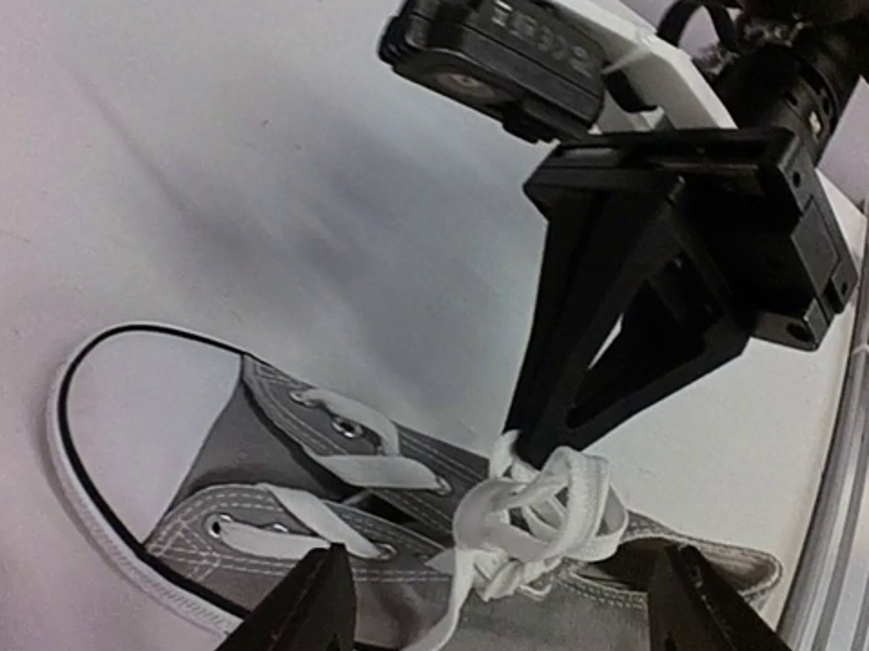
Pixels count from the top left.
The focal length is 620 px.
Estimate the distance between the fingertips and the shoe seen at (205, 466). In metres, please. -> approximately 0.110 meters
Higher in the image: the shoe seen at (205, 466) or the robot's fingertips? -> the shoe seen at (205, 466)
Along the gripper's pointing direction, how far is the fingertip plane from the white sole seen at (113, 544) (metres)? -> approximately 0.030 meters
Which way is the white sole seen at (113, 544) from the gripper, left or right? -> left
